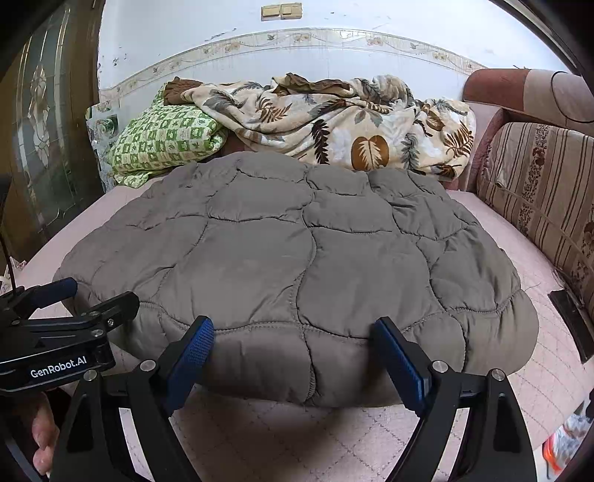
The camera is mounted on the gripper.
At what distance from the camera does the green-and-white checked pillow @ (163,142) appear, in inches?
Looks like 22.3 in.
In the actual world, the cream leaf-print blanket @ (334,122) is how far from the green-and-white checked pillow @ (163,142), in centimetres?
Estimated: 52.5 cm.
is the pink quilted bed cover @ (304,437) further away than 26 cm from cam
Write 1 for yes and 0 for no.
0
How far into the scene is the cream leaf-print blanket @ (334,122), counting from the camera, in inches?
That's 22.5 in.
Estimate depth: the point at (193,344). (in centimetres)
It's roughly 8.8 cm from the lens.
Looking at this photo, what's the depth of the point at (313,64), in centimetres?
Roughly 67.4 cm.
